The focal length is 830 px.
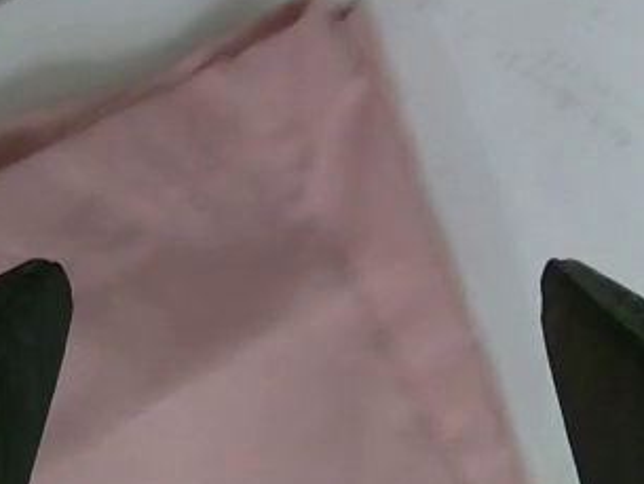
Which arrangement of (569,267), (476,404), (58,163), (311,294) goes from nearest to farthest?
(569,267)
(58,163)
(311,294)
(476,404)

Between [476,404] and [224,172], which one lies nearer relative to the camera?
[224,172]

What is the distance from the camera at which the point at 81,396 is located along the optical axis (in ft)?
0.819

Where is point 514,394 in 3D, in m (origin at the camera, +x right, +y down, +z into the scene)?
(0.073, 0.057, 0.318)

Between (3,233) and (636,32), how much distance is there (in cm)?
22.4

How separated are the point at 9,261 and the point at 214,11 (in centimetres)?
9.0

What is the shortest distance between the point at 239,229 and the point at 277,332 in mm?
38

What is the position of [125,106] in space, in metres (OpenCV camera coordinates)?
(-0.055, -0.038, 0.231)

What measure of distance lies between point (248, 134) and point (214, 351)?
2.74 inches

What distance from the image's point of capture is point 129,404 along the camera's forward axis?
0.257 metres

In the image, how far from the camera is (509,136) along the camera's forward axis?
0.284m

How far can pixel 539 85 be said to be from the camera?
0.283 metres

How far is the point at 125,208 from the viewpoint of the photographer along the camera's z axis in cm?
23.9

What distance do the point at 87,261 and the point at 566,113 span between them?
0.171 m

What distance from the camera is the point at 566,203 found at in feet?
0.992

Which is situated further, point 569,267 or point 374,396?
point 374,396

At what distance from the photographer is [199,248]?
251mm

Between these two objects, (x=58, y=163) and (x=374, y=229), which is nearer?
(x=58, y=163)

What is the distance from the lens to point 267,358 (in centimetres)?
27.1

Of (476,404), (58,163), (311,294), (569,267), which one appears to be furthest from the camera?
(476,404)

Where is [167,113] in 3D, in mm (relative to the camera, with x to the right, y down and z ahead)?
(-44, -37, 235)

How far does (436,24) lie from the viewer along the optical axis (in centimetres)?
26.1

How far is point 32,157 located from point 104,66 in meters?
0.031
